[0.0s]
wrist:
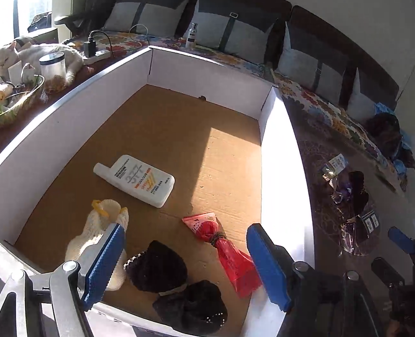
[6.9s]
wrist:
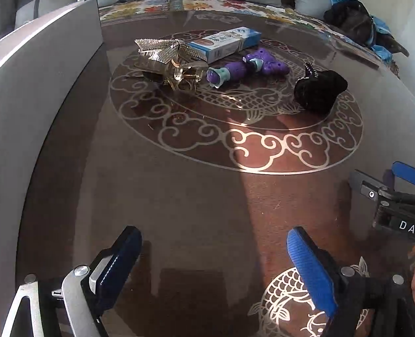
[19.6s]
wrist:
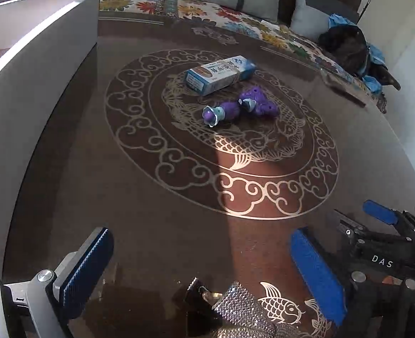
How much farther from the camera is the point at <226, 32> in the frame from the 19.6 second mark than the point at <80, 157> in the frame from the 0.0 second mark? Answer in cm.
24.7
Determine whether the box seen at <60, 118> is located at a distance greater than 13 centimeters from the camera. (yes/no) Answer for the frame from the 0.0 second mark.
Yes.
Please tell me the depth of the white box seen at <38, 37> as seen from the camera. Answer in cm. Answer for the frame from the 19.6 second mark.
12.5
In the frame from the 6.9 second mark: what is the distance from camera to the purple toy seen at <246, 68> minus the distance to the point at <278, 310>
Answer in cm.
11.4
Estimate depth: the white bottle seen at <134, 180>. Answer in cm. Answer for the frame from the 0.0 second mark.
24.1
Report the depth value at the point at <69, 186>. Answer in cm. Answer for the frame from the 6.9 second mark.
14.1
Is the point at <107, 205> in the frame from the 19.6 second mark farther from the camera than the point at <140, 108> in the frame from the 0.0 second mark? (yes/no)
No.
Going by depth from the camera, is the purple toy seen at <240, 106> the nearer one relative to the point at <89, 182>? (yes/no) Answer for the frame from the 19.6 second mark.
No.
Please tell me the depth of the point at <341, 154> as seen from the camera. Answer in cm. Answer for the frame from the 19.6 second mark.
32.9
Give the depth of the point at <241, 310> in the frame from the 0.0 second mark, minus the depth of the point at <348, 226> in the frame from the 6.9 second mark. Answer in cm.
4.6
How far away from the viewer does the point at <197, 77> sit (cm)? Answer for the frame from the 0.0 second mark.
42.3
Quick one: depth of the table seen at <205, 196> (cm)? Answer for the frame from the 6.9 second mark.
14.7
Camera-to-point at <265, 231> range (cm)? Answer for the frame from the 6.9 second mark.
13.5
